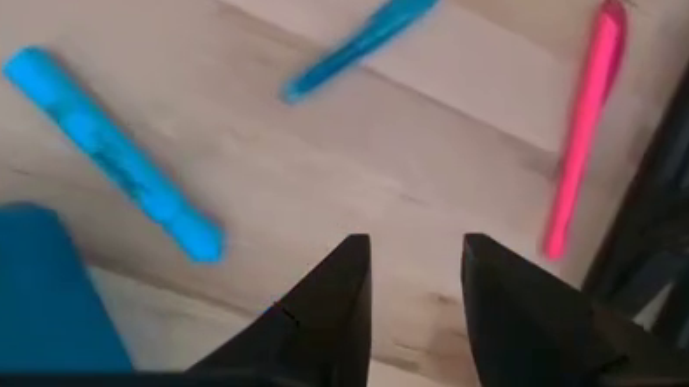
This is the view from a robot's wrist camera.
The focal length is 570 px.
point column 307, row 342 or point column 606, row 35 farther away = Point column 606, row 35
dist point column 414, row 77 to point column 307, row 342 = 9.0 inches
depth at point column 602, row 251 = 12.3 inches
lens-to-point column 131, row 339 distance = 11.2 inches
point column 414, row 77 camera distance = 11.0 inches
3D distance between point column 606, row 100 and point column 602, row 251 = 3.4 inches
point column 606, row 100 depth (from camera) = 11.6 inches
